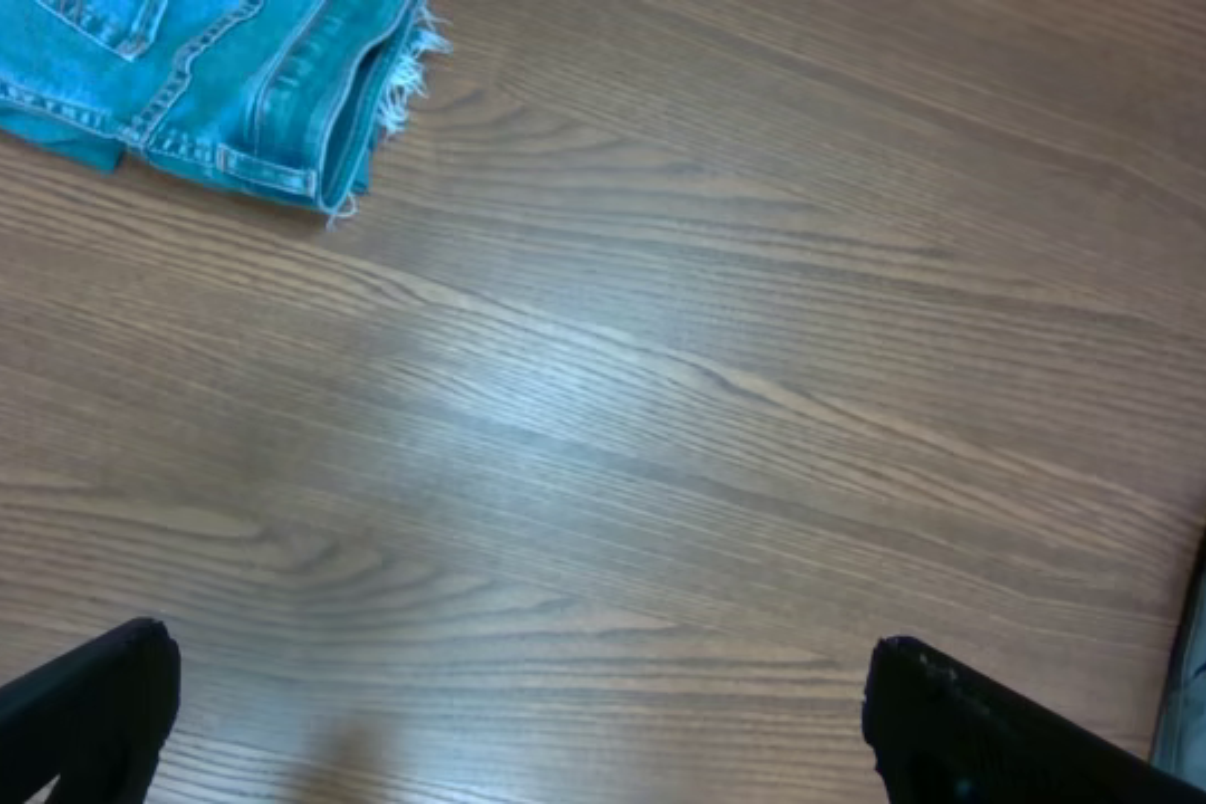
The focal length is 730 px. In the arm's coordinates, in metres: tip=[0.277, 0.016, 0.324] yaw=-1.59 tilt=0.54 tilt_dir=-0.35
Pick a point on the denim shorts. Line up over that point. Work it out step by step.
Denim shorts: at (249, 90)
Where the gripper would land: (417, 488)
Offset right in the picture ≈ -0.085 m
Offset up in the picture ≈ 0.192 m
Picture right, in the arm's axes = (cos(yaw), sin(yaw)) = (cos(-1.59), sin(-1.59)) = (-0.019, -1.000)
Picture up, in the arm's axes = (-sin(yaw), cos(yaw)) = (1.000, -0.019)
Move = offset right * picture right + offset up * picture up = -0.085 * (-0.019, -1.000) + 0.192 * (1.000, -0.019) = (0.194, 0.081) m
New position = tip + move = (0.277, 0.016) + (0.194, 0.081) = (0.471, 0.097) m
Length of the move = sqrt(0.194^2 + 0.081^2) = 0.210 m
Lined up to begin with (within 0.02 m)? 0.210 >= 0.02, so no
